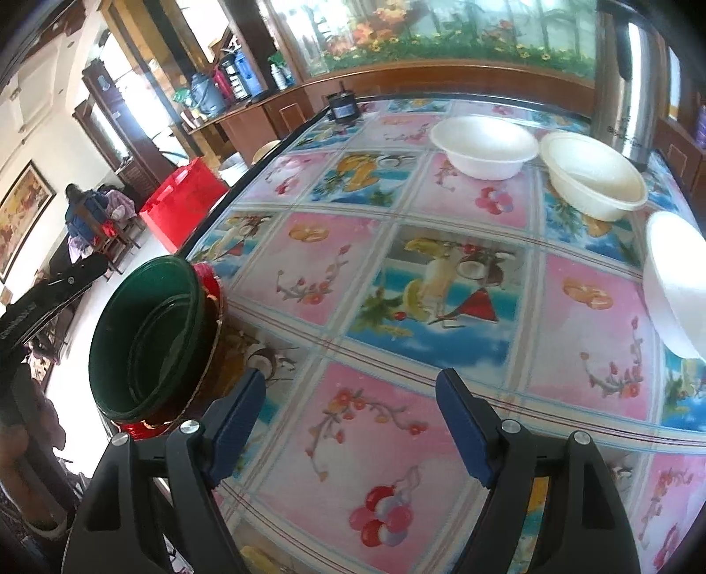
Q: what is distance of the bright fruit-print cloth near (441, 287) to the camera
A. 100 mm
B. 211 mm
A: B
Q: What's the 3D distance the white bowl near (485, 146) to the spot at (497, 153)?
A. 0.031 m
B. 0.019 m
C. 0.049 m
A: B
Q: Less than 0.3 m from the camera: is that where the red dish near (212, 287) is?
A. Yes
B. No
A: A
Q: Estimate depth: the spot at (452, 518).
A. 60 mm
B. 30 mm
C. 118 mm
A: C
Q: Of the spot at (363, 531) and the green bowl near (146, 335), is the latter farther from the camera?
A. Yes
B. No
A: A
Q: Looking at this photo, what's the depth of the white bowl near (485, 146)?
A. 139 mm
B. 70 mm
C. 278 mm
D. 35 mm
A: C
